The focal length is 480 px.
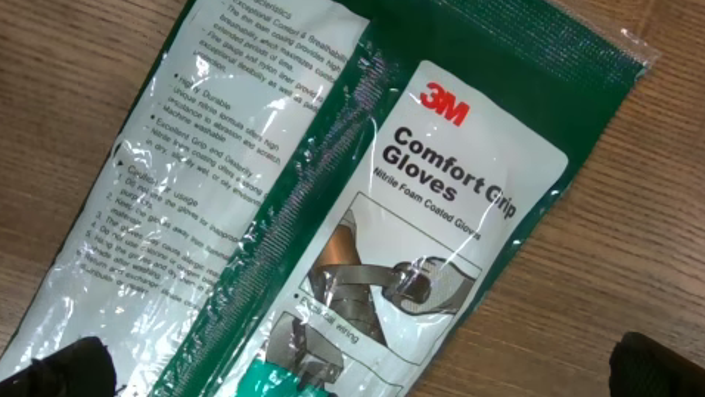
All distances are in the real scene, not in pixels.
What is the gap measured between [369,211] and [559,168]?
0.213ft

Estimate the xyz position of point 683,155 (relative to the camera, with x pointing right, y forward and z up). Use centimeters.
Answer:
(11.9, 16.8, 1.5)

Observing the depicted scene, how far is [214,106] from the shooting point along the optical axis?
154 mm

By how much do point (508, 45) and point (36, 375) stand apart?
0.490 ft

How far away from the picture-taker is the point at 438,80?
15.2 centimetres

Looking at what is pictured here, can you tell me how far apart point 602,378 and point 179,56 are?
0.621 feet

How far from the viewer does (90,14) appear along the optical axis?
0.543 ft

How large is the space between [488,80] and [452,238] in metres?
0.05

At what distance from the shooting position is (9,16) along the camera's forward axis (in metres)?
0.17

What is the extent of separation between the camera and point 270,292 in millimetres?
160

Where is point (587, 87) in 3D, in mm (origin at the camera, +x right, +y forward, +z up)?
(79, 158, 37)

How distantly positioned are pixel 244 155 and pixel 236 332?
6.0 cm

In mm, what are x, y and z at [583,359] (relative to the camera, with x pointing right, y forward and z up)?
(87, 177, -60)

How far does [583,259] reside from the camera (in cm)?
17.3

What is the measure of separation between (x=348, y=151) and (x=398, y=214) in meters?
0.03

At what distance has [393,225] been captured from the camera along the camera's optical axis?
0.509 feet

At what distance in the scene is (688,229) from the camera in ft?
0.56

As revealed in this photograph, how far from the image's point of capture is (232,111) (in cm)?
15.4
